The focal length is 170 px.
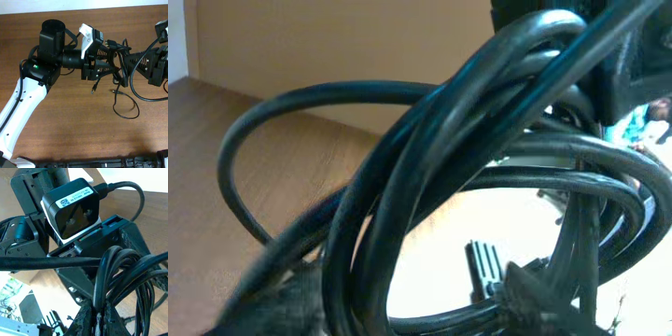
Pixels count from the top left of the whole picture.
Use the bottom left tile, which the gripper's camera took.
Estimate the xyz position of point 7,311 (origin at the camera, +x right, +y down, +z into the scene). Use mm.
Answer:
(-1188, 934, 2671)

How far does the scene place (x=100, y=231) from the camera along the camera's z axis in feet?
0.602

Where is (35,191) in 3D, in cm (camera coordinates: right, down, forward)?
(-5.8, -7.3, 20.1)

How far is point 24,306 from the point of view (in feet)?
7.929

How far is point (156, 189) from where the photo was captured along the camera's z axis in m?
0.769

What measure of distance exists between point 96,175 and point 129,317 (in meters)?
0.856

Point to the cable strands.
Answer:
(140,271)

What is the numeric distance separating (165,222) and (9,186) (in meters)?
0.743

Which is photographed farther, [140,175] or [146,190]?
[146,190]

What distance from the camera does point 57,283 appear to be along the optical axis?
0.858 metres

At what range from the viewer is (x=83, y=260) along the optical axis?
10.3cm

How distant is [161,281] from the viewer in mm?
150

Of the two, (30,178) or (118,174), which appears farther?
(118,174)

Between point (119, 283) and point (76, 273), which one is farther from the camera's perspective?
point (76, 273)

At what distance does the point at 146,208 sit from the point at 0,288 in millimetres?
2543

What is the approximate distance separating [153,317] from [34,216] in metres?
0.432

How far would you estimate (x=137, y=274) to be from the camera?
102 millimetres

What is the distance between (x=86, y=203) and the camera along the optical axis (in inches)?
5.64
